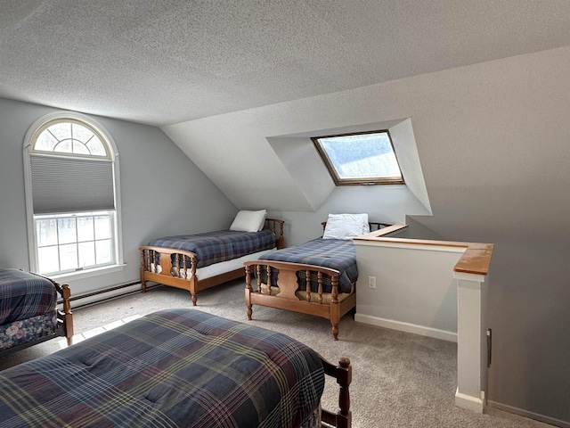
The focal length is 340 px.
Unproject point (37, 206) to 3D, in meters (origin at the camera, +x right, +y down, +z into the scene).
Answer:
(-2.57, -0.08, 3.49)

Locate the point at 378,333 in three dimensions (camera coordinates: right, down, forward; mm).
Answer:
(849, 1075, 3039)

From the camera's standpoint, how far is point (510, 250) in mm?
4035

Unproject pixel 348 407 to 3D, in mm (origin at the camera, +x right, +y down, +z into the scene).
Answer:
(282, 852, 1486)

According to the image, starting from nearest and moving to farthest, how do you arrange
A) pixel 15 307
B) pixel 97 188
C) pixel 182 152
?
pixel 15 307 < pixel 97 188 < pixel 182 152

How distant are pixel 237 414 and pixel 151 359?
1.49 feet

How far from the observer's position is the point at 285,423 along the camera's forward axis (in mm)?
1188

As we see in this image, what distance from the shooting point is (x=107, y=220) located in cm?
417

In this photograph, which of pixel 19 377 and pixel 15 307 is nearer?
pixel 19 377

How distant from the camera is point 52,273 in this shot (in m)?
3.67

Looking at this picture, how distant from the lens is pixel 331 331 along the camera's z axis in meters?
3.09

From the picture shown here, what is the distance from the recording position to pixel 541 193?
3.29m

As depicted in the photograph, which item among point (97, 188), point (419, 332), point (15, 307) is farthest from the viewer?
point (97, 188)

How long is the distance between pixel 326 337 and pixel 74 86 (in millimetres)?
3087

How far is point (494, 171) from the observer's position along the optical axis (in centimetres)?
329

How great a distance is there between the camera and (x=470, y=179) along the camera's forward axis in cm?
350

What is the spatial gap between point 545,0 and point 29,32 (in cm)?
280

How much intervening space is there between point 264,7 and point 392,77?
140 cm

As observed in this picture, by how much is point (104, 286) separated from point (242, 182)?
235 centimetres

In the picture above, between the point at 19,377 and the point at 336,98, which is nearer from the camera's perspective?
the point at 19,377

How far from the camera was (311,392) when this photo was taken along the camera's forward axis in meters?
1.34

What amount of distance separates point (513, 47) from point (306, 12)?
1.43 meters

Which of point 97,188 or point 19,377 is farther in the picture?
point 97,188
